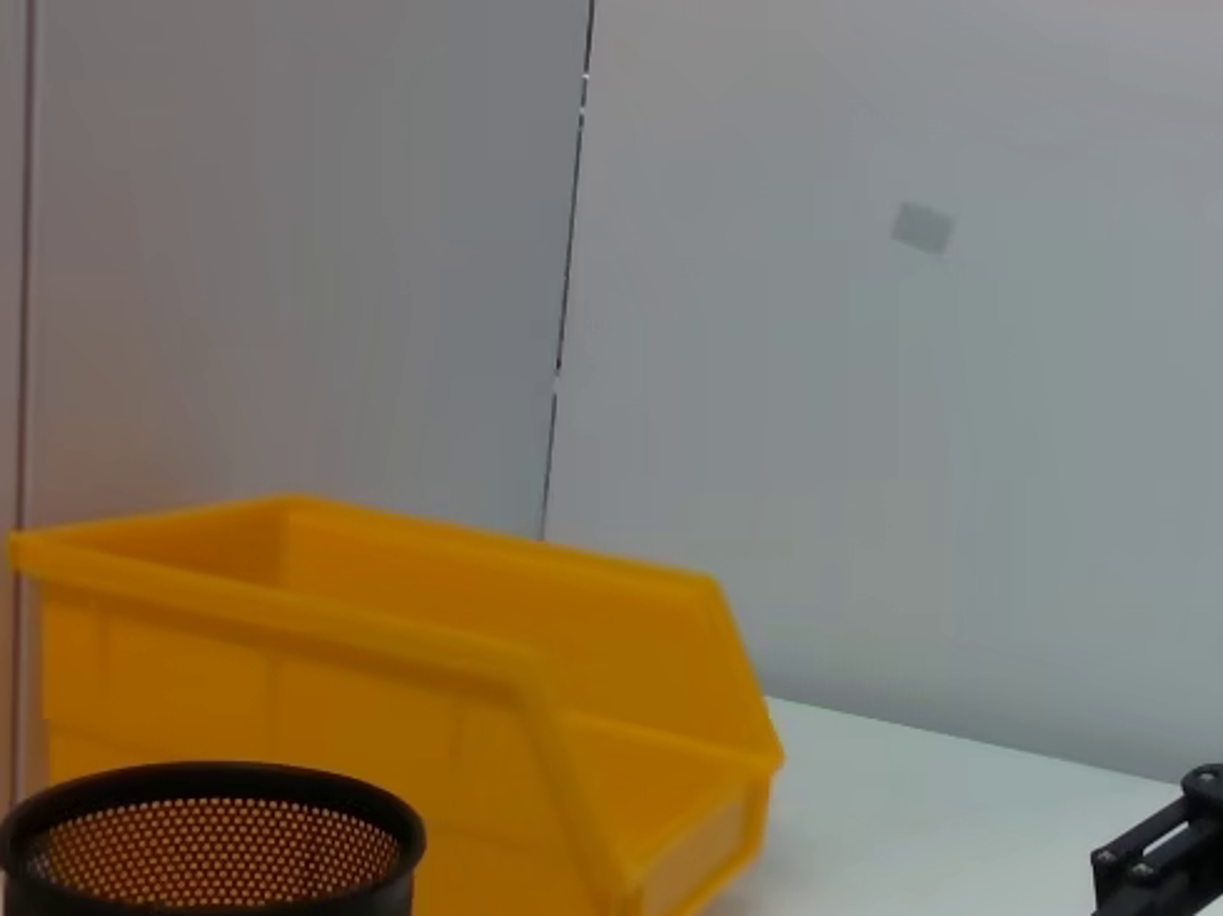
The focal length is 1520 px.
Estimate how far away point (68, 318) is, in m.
0.503
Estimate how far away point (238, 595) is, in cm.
44.8
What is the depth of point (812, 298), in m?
0.812
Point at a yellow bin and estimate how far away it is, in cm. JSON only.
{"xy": [395, 725], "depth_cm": 44.0}
